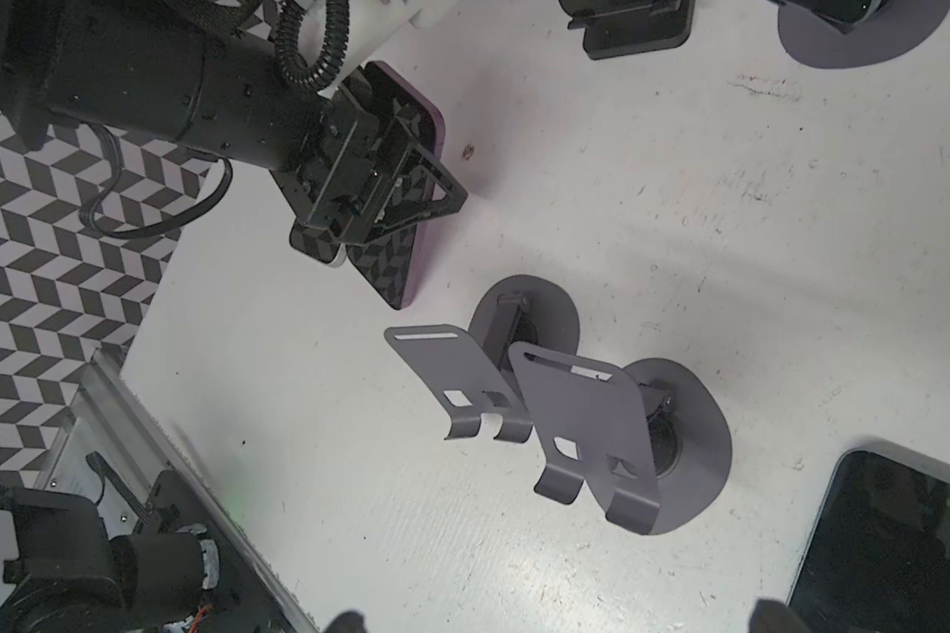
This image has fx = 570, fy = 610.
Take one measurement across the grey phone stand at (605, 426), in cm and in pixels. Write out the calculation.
Physical size ≈ 15.5 cm
Edge pixels: (445, 325), (716, 496)
Size in the image = √((716 − 445)² + (496 − 325)²) = 320 px
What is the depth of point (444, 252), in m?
0.41
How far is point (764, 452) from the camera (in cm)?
28.0
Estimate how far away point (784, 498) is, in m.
0.27
